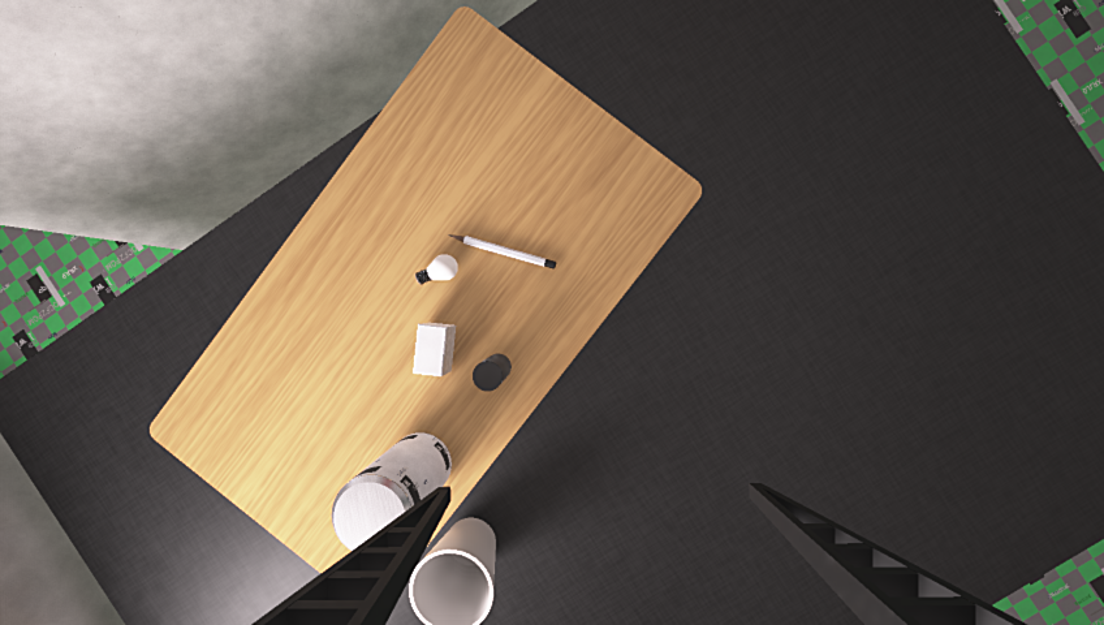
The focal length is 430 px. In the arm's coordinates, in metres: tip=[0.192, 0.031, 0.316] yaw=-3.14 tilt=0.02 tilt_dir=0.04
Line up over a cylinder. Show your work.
Cylinder: at (491, 371)
Spot straight below the gripper: (578, 358)
Gap right in the picture ≈ -0.081 m
Gap up in the picture ≈ -0.004 m
Picture right, in the arm's axes = (cos(yaw), sin(yaw)) = (cos(-3.14), sin(-3.14)) = (-1.000, -0.002)
Picture up, in the arm's axes = (-sin(yaw), cos(yaw)) = (0.002, -1.000)
Move = gap right × picture right + gap up × picture up = -0.081 × (-1.000, -0.002) + (-0.004) × (0.002, -1.000) = (0.081, 0.004) m
Target = tip + move = (0.192, 0.031) + (0.081, 0.004) = (0.273, 0.035) m
Length of the move = √(0.081² + 0.004²) = 0.081 m
Lined up already (within 0.02 m)? 0.081 ≥ 0.02, so no
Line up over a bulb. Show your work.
Bulb: at (438, 270)
Spot straight below the gripper: (578, 358)
Gap right in the picture ≈ -0.139 m
Gap up in the picture ≈ 0.093 m
Picture right, in the arm's axes = (cos(yaw), sin(yaw)) = (cos(-3.14), sin(-3.14)) = (-1.000, -0.002)
Picture up, in the arm's axes = (-sin(yaw), cos(yaw)) = (0.002, -1.000)
Move = gap right × picture right + gap up × picture up = -0.139 × (-1.000, -0.002) + 0.093 × (0.002, -1.000) = (0.139, -0.093) m
Target = tip + move = (0.192, 0.031) + (0.139, -0.093) = (0.331, -0.062) m
Length of the move = √(0.139² + (-0.093)²) = 0.167 m
Lined up already (within 0.02 m)? 0.167 ≥ 0.02, so no
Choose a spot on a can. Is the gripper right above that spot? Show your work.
Can: at (389, 487)
Spot straight below the gripper: (578, 358)
Gap right in the picture ≈ -0.153 m
Gap up in the picture ≈ -0.085 m
Picture right, in the arm's axes = (cos(yaw), sin(yaw)) = (cos(-3.14), sin(-3.14)) = (-1.000, -0.002)
Picture up, in the arm's axes = (-sin(yaw), cos(yaw)) = (0.002, -1.000)
Move = gap right × picture right + gap up × picture up = -0.153 × (-1.000, -0.002) + (-0.085) × (0.002, -1.000) = (0.153, 0.085) m
Target = tip + move = (0.192, 0.031) + (0.153, 0.085) = (0.345, 0.116) m
Length of the move = √(0.153² + 0.085²) = 0.175 m
Lined up (within 0.02 m)? 0.175 ≥ 0.02, so no
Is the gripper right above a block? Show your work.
Block: at (434, 349)
Spot straight below the gripper: (578, 358)
Gap right in the picture ≈ -0.142 m
Gap up in the picture ≈ 0.015 m
Picture right, in the arm's axes = (cos(yaw), sin(yaw)) = (cos(-3.14), sin(-3.14)) = (-1.000, -0.002)
Picture up, in the arm's axes = (-sin(yaw), cos(yaw)) = (0.002, -1.000)
Move = gap right × picture right + gap up × picture up = -0.142 × (-1.000, -0.002) + 0.015 × (0.002, -1.000) = (0.142, -0.015) m
Target = tip + move = (0.192, 0.031) + (0.142, -0.015) = (0.334, 0.016) m
Length of the move = √(0.142² + (-0.015)²) = 0.143 m
Lined up (within 0.02 m)? 0.143 ≥ 0.02, so no
